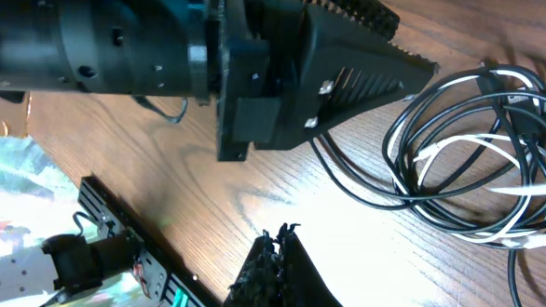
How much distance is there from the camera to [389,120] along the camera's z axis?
0.291 metres

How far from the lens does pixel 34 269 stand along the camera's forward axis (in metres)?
0.370

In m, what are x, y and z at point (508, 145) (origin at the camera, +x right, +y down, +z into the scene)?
(0.188, -0.006, 0.244)

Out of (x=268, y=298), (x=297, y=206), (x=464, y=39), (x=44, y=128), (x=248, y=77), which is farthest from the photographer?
(x=44, y=128)

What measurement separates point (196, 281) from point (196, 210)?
11.1cm

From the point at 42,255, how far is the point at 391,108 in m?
0.464

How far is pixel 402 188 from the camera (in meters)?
0.280

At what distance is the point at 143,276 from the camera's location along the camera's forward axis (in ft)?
1.589

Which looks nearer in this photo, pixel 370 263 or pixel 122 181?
pixel 370 263

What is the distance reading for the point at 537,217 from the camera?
231 millimetres

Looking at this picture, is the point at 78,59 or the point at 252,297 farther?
the point at 78,59

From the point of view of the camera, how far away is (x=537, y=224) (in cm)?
22.9

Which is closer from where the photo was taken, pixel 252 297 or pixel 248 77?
pixel 252 297

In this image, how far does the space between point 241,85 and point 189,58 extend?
0.030m

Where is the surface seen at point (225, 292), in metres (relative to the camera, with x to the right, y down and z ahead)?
(-0.067, 0.198, 0.428)

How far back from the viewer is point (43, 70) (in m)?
0.108

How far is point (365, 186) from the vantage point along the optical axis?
308 millimetres

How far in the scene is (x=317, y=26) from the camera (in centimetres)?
10.2

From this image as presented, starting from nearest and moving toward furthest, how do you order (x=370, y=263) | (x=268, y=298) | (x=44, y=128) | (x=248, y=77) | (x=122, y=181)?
1. (x=268, y=298)
2. (x=248, y=77)
3. (x=370, y=263)
4. (x=122, y=181)
5. (x=44, y=128)

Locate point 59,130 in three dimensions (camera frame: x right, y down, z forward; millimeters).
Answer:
(-497, -53, 685)

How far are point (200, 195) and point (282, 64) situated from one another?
35.7 centimetres

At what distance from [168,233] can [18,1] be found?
17.34 inches

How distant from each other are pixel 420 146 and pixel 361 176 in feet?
0.205
